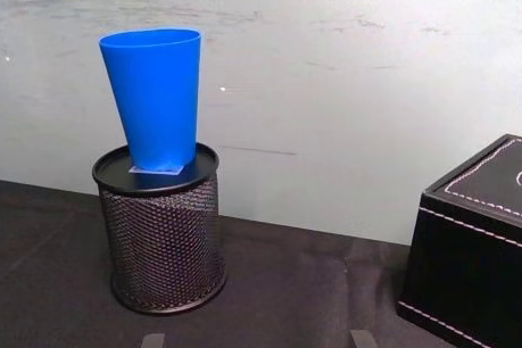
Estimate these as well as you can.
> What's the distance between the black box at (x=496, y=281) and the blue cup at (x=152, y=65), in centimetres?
22.4 cm.
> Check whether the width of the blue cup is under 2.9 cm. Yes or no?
No.
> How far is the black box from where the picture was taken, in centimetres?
24.1 cm.
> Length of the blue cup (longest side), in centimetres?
9.5 cm.
